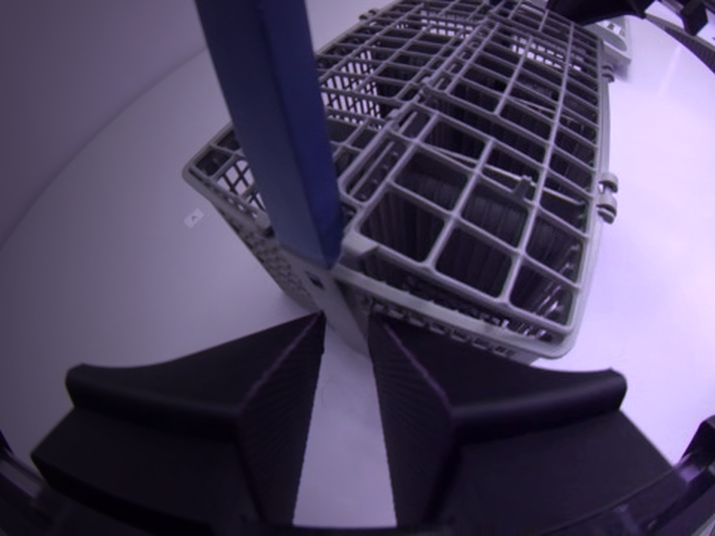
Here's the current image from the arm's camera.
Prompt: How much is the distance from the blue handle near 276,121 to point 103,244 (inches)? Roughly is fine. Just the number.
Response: 13

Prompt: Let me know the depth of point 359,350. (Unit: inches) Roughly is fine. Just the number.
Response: 7

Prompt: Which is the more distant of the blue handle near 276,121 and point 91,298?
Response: point 91,298

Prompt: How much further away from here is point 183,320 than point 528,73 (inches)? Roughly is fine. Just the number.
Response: 4

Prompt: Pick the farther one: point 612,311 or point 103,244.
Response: point 103,244

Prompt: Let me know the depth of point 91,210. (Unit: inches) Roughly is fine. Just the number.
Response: 12

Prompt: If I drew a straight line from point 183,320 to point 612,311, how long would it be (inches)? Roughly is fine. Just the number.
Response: 12

